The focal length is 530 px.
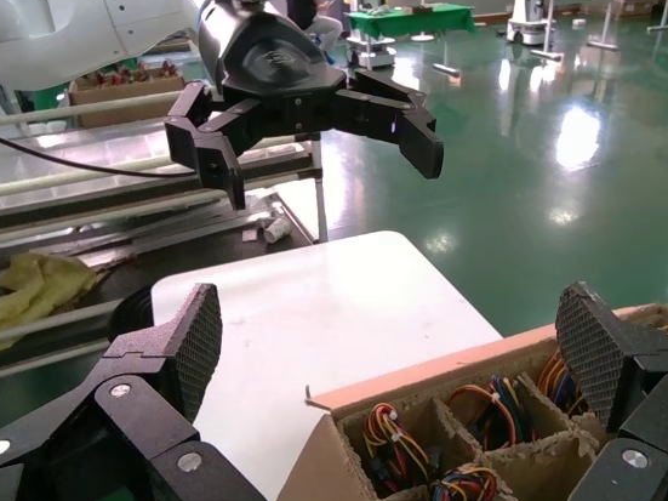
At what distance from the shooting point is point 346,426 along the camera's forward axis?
1.493 feet

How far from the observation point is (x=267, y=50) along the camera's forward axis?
354 mm

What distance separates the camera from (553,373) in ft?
1.632

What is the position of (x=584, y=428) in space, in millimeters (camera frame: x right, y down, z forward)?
(216, 154, 441)

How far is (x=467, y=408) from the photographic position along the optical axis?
0.488 m

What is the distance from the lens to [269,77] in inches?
13.89

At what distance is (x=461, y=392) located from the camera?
476mm

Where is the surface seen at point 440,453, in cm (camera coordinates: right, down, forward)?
(9.4, 17.9, 45.7)

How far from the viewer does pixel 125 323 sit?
5.414 ft

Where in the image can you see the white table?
[321, 324]

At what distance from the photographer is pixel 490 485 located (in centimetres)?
39.2
